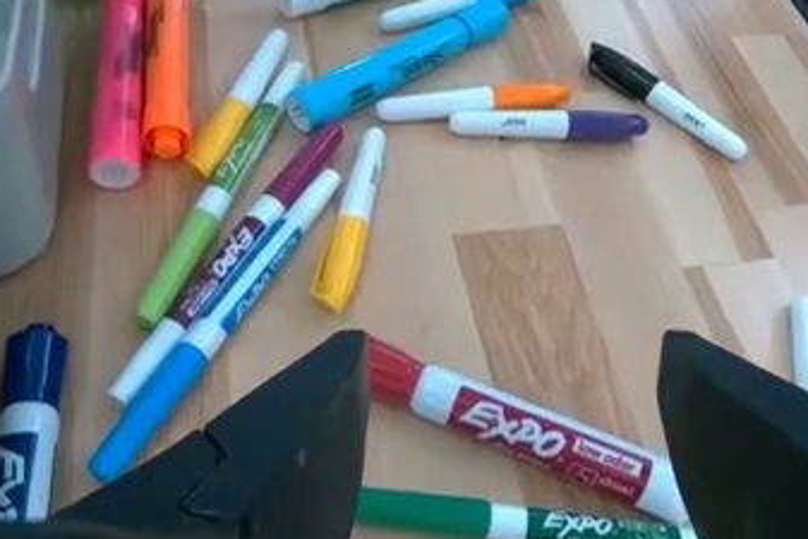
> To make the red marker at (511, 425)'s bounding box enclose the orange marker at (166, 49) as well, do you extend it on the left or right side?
left
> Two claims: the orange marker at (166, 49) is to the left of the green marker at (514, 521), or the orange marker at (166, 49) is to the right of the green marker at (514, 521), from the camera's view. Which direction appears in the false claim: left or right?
right
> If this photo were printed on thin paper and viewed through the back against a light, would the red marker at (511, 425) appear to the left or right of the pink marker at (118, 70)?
left
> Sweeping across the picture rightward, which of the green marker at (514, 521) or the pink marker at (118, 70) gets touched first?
the pink marker
